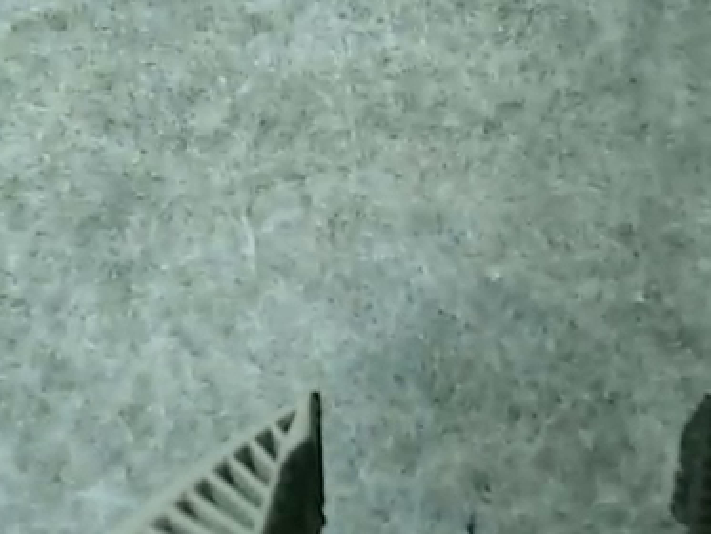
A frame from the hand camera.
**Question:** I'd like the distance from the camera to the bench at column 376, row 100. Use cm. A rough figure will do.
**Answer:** 17 cm

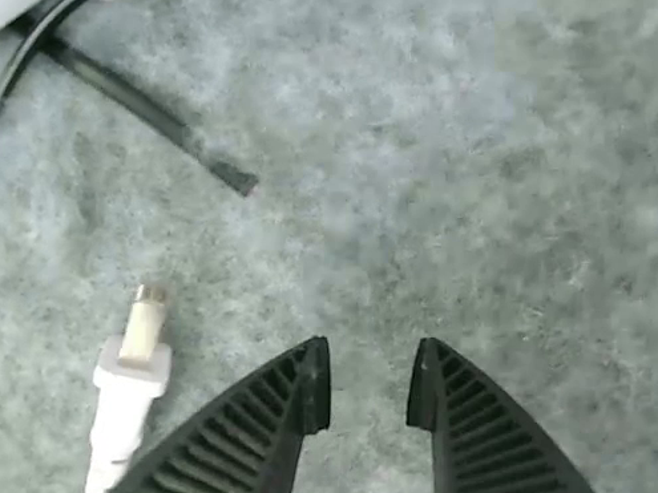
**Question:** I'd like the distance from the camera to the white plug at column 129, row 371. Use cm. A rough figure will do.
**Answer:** 13 cm

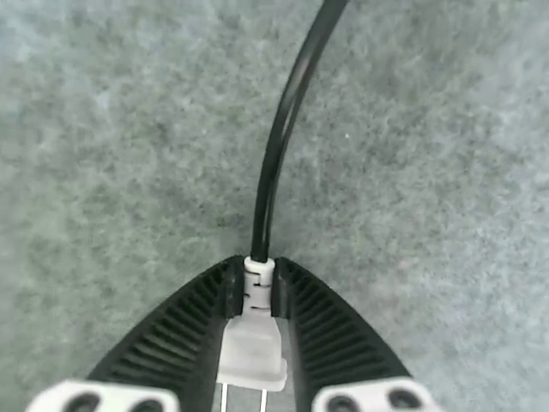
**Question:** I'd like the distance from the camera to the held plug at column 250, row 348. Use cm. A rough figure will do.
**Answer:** 12 cm

